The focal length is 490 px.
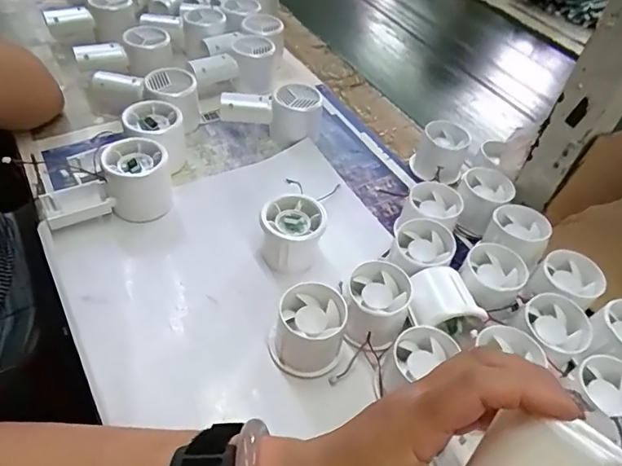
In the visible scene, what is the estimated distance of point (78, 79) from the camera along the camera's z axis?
1.972 feet

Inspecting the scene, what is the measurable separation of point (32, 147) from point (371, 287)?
0.396 metres

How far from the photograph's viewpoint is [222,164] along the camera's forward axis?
53.5 cm

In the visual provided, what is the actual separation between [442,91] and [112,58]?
1.558 meters

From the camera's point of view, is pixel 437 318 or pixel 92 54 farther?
pixel 92 54

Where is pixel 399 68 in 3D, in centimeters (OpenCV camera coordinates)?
(36.6, -67.6, 201.8)

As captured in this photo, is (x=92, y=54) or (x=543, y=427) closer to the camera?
(x=543, y=427)

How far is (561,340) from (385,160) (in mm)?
274

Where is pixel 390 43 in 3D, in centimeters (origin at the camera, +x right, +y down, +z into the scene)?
(31.4, -74.4, 192.4)

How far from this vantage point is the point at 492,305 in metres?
0.399

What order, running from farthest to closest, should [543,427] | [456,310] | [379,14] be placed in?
1. [379,14]
2. [456,310]
3. [543,427]

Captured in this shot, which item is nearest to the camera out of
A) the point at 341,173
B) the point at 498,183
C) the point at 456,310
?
the point at 456,310

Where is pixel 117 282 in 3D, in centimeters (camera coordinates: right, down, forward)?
(-16.3, 4.2, 41.4)

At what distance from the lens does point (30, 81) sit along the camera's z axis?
1.681ft

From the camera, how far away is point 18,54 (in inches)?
19.07

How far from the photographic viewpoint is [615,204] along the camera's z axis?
1.831ft

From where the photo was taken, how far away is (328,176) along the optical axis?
0.522 metres

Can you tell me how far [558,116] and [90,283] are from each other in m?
0.422

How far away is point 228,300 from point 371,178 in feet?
0.722

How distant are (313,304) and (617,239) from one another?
1.174 ft

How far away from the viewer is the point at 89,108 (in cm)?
56.4

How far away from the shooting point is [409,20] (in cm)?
179.6

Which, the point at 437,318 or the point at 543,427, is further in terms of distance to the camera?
the point at 437,318
